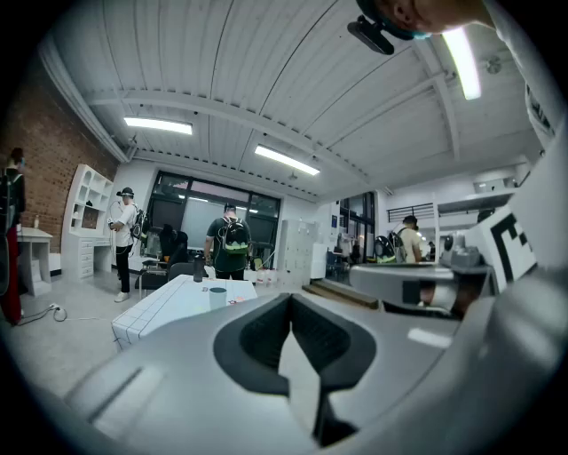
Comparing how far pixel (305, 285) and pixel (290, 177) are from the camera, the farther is pixel (305, 285).
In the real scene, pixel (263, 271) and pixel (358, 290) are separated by 3.4 m, point to point.
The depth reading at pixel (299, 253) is 3.4 m.
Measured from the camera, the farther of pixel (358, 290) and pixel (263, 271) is pixel (263, 271).
